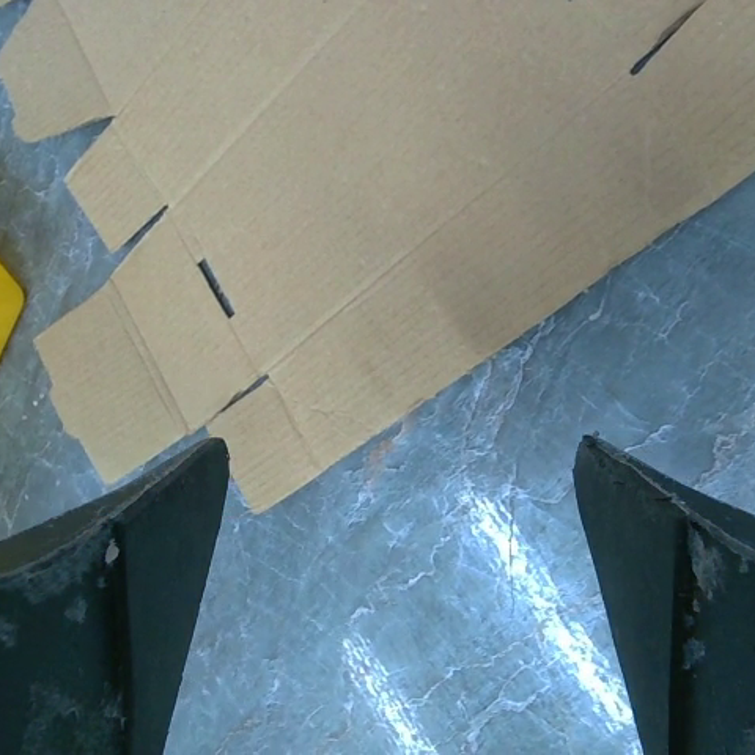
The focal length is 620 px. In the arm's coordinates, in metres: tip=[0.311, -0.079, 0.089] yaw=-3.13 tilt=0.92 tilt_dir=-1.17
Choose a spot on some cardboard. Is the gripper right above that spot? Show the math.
Cardboard: at (390, 181)
Where the gripper would land: (498, 417)
Gap right in the picture ≈ -0.040 m
Gap up in the picture ≈ 0.086 m
Picture right, in the arm's axes = (cos(yaw), sin(yaw)) = (cos(-3.13), sin(-3.13)) = (-1.000, -0.012)
Picture up, in the arm's axes = (-sin(yaw), cos(yaw)) = (0.012, -1.000)
Move = gap right × picture right + gap up × picture up = -0.040 × (-1.000, -0.012) + 0.086 × (0.012, -1.000) = (0.041, -0.086) m
Goal = tip + move = (0.311, -0.079) + (0.041, -0.086) = (0.352, -0.165) m
Length of the move = √(0.041² + (-0.086)²) = 0.095 m
Lined up (within 0.02 m)? 0.095 ≥ 0.02, so no
